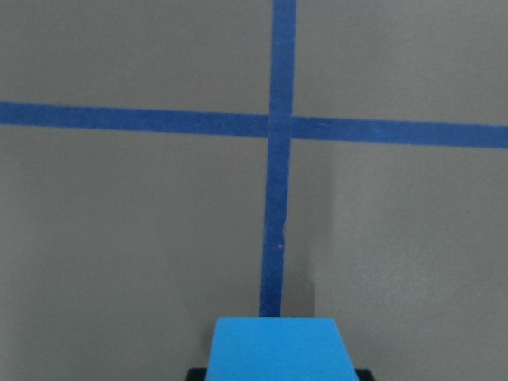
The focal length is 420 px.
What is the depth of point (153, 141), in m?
0.185
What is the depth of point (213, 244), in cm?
18.9
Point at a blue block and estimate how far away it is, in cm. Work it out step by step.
Location: (253, 348)
Edges: (211, 349), (344, 349)
Size in the image = 344 - 211 = 133 px
True size ~ 4.6 cm
Depth = focal length * true size / size in the image = 420 * 4.6 / 133 = 14.5 cm
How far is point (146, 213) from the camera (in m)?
0.189
